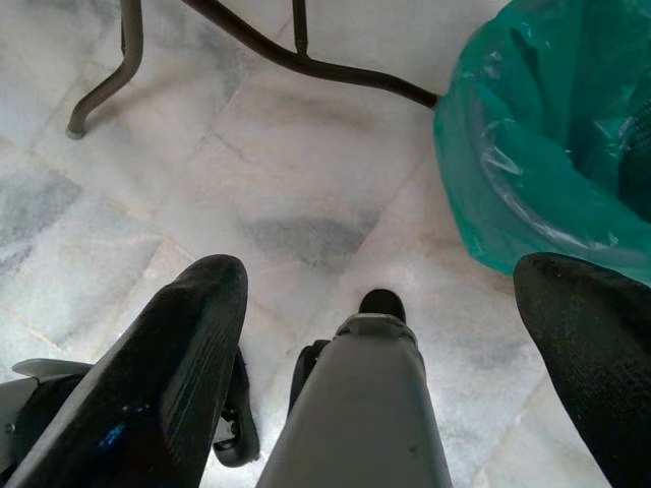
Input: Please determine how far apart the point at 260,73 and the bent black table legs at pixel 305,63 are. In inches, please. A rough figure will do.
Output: 7in
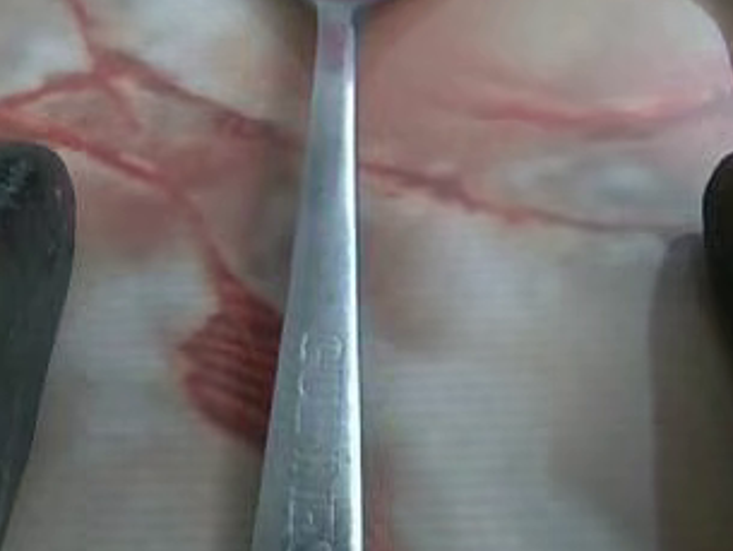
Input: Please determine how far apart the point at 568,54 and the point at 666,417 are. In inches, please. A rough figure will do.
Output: 2in
